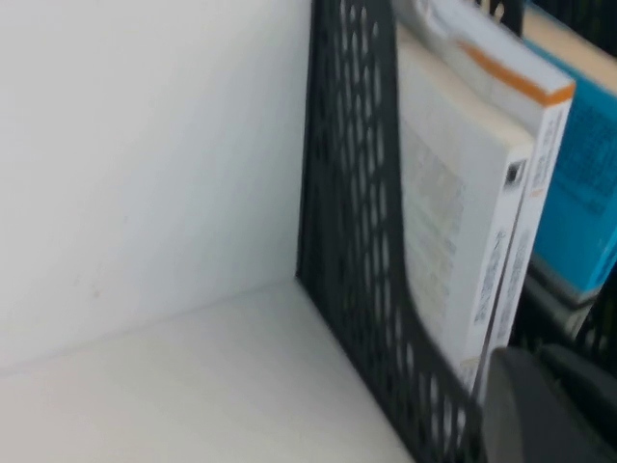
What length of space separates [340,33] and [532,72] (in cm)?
13.8

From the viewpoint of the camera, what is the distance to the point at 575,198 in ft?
1.075

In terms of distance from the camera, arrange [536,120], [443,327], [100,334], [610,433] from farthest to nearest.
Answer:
1. [100,334]
2. [443,327]
3. [536,120]
4. [610,433]

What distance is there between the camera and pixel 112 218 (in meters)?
0.401

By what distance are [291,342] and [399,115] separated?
23.4 centimetres

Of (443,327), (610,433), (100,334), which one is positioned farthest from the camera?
(100,334)

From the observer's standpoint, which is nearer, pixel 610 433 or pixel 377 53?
pixel 610 433

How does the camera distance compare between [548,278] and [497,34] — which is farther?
[548,278]

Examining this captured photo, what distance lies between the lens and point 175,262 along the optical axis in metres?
0.451

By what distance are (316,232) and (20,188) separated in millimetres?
204

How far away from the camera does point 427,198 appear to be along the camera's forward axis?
29.2 centimetres

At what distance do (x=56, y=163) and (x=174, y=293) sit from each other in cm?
15.1

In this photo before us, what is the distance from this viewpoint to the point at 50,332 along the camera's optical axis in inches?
17.25

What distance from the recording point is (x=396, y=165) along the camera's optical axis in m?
0.313

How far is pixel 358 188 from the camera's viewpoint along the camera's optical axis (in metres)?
0.364

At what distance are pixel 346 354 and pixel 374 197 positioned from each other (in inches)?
6.31

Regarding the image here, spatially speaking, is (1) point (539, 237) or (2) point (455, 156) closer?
(2) point (455, 156)

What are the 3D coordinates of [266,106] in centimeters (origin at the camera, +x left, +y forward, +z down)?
(2.6, 39.9, -9.1)

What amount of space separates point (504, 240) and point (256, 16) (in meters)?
0.204

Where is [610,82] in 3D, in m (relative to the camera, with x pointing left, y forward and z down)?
(-0.155, 0.297, -0.080)

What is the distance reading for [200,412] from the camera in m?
0.419

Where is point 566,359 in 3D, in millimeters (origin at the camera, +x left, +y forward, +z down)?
(-46, 104, 21)

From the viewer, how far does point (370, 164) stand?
0.342 metres
